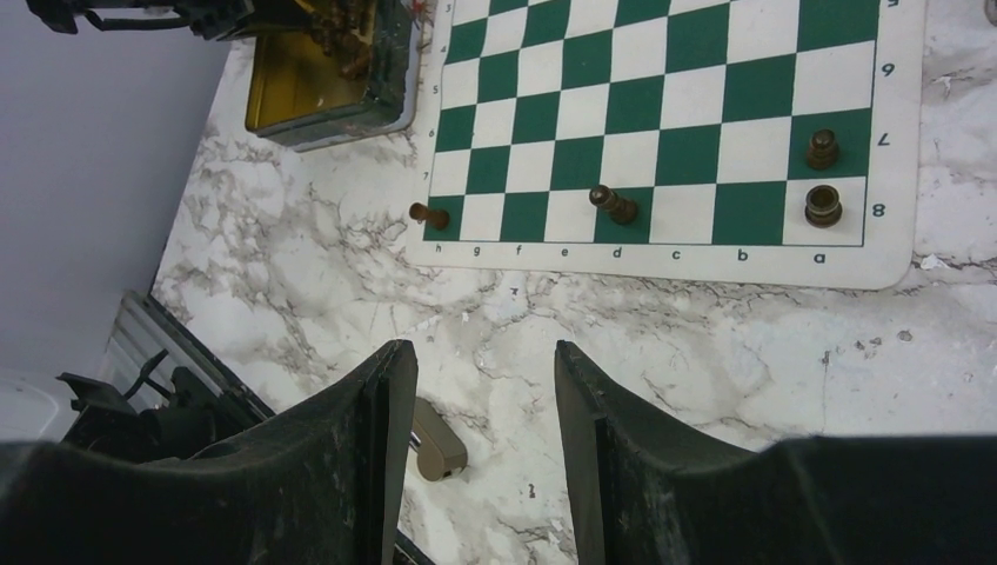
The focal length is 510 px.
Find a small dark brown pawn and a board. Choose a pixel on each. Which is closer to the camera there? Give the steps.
Small dark brown pawn: pixel (434, 217), depth ≈ 39.6 cm
Board: pixel (662, 99), depth ≈ 32.5 cm
Comparison: 32.5 < 39.6
Answer: board
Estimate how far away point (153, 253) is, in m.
0.706
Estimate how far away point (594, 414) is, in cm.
8.8
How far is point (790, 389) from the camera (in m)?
0.270
